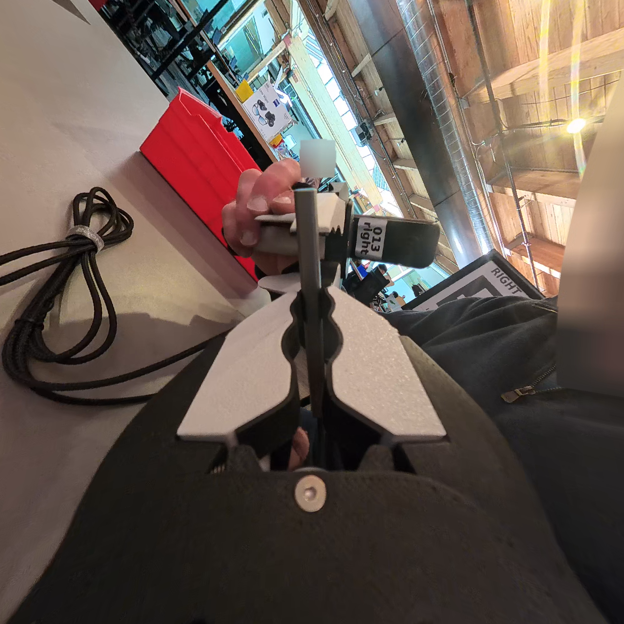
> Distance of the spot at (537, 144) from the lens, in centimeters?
roughly 313.9 centimeters
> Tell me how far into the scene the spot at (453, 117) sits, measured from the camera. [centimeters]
roughly 326.9 centimeters
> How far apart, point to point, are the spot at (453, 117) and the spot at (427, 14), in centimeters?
roughly 103.7 centimeters
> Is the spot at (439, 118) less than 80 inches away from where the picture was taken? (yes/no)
no
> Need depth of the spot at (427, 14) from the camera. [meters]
roughly 2.796 meters
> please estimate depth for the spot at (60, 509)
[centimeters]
roughly 12.5 centimeters
